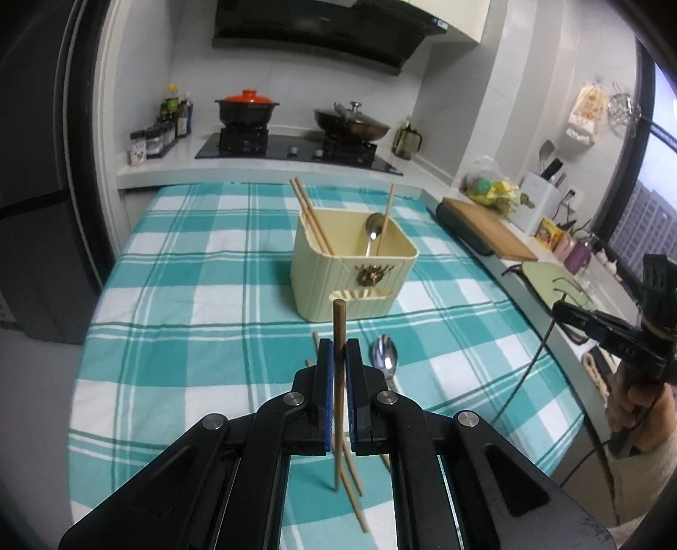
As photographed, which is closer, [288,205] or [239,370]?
[239,370]

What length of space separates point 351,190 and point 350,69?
0.74 m

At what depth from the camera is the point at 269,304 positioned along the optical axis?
386mm

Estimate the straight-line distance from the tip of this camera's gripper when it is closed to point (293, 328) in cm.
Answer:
24.4

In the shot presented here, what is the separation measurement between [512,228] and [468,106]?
0.54m

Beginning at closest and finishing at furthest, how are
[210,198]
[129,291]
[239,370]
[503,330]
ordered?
[239,370] → [129,291] → [503,330] → [210,198]

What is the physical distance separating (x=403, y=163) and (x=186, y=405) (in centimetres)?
122.7

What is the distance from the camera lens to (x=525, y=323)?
48.9cm

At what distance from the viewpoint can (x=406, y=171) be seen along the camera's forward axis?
39.24 inches

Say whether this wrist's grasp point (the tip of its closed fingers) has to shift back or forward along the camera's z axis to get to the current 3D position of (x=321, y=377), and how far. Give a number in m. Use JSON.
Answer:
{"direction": "back", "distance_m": 0.042}

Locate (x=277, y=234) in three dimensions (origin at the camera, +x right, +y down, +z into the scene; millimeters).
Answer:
(-123, -96, 533)

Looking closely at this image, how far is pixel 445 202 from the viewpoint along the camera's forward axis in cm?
76.1

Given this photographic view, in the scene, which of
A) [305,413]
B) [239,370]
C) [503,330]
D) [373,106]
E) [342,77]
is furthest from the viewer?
[373,106]

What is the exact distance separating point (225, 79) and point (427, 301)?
1205 mm

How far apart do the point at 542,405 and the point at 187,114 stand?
1.46m

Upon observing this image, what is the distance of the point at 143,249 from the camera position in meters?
0.41

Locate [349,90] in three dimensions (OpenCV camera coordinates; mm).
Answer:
(66, -923, 1028)

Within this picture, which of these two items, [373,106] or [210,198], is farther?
[373,106]

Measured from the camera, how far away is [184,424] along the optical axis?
221mm

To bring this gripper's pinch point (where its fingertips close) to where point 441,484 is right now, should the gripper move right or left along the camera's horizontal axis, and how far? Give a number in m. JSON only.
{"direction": "right", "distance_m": 0.024}

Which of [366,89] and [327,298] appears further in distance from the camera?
[366,89]

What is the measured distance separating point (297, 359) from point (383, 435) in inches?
10.88

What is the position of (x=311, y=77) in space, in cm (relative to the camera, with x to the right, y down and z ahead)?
(-11.6, -94.3, 94.3)

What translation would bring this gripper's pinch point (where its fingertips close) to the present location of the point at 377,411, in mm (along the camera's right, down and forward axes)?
(13, 6, -57)

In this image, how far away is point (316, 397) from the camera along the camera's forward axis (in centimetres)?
7.8

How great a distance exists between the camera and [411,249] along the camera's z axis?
0.38 m

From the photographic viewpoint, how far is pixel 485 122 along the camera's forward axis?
0.80 meters
